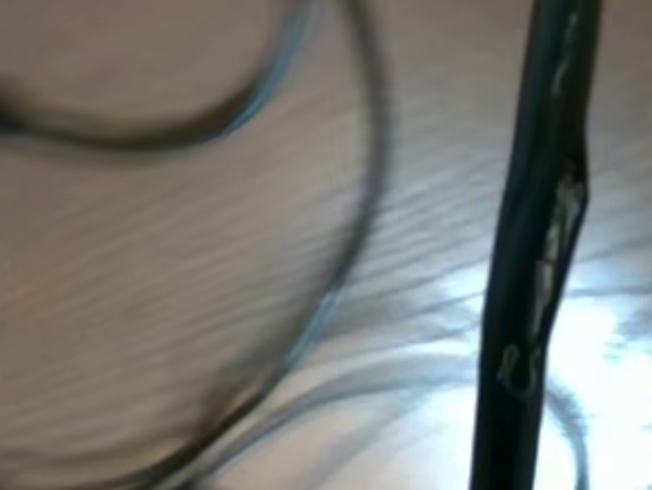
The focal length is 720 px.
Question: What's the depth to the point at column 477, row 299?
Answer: The point at column 477, row 299 lies at roughly 22.6 centimeters from the camera.

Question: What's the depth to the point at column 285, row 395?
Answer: The point at column 285, row 395 lies at roughly 25.9 centimeters from the camera.

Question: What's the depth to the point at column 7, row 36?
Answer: The point at column 7, row 36 lies at roughly 23.9 centimeters from the camera.

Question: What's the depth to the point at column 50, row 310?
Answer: The point at column 50, row 310 lies at roughly 27.2 centimeters from the camera.

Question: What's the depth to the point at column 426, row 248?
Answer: The point at column 426, row 248 lies at roughly 22.5 centimeters from the camera.

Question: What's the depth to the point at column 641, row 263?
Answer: The point at column 641, row 263 lies at roughly 20.6 centimeters from the camera.

